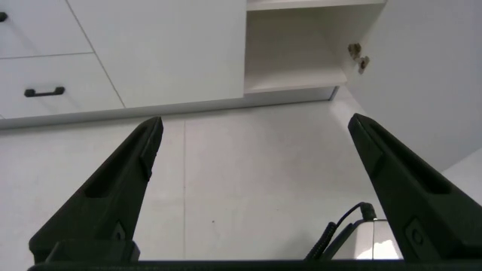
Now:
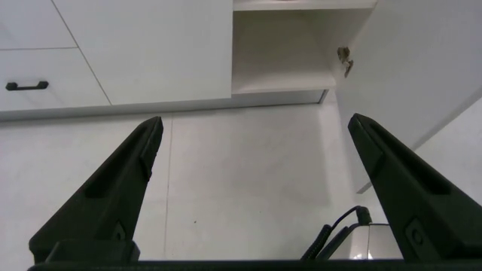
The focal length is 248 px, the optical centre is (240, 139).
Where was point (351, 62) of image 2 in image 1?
[365, 58]
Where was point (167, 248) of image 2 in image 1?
[186, 247]
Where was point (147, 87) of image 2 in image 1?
[161, 89]
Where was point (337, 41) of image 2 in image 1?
[347, 38]
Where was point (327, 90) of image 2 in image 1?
[338, 87]
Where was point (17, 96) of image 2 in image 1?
[35, 102]
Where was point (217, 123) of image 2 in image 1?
[229, 123]
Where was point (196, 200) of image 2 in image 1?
[213, 200]
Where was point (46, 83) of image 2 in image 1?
[62, 89]
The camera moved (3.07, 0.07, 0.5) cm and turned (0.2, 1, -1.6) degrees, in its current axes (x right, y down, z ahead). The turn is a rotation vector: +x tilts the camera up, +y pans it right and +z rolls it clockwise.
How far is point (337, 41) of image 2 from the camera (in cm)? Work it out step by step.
Same point in image 1: (347, 38)
Lens distortion: small
With the camera's turn undone = (347, 38) rotated by (-0.2, -1, 1.6) degrees = (344, 43)
Shift in x = 344 - 337 = 7 px, too small to triangulate
Estimated depth: about 83.2 cm
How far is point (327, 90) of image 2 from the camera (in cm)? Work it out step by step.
Same point in image 1: (338, 87)
Lens distortion: small
With the camera's turn undone = (338, 87) rotated by (-0.2, -1, 1.6) degrees = (334, 91)
Shift in x = 334 - 327 = 7 px, too small to triangulate
Estimated depth: about 95.0 cm
